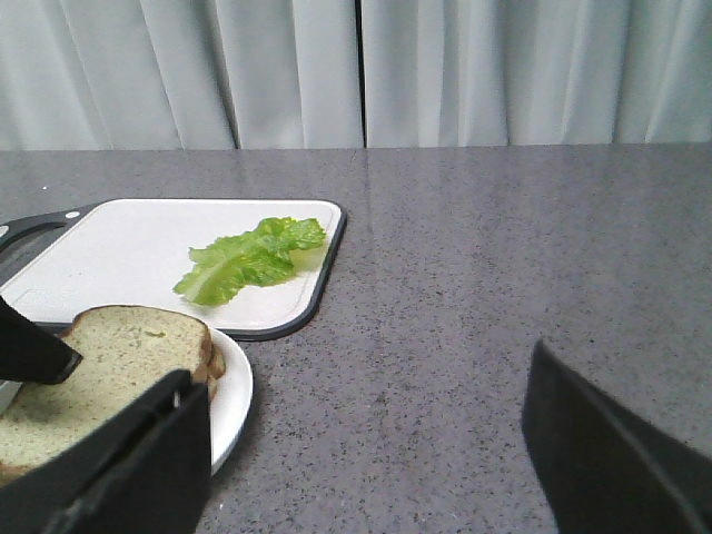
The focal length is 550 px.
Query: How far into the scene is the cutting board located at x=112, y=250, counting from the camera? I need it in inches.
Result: 22.5 in
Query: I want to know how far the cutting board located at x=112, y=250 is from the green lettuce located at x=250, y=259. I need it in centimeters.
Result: 16.6 cm
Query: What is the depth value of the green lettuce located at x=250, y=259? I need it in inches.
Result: 20.1 in
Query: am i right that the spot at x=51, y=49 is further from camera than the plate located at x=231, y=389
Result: yes
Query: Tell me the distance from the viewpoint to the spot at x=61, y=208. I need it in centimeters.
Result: 68.5 cm
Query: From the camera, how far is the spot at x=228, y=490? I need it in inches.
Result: 12.8 in
